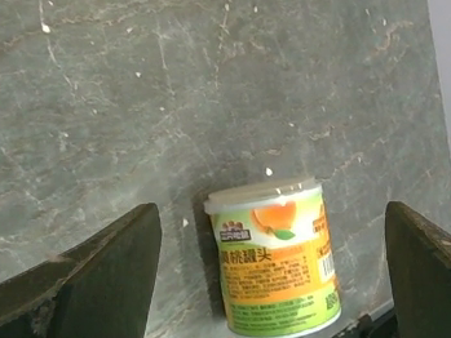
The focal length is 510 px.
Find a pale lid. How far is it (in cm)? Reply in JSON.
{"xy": [274, 191], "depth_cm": 29.5}
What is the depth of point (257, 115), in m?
0.396
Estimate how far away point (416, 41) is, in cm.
72.0
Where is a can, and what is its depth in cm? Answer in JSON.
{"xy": [279, 284], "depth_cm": 29.2}
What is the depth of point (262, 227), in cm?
29.1
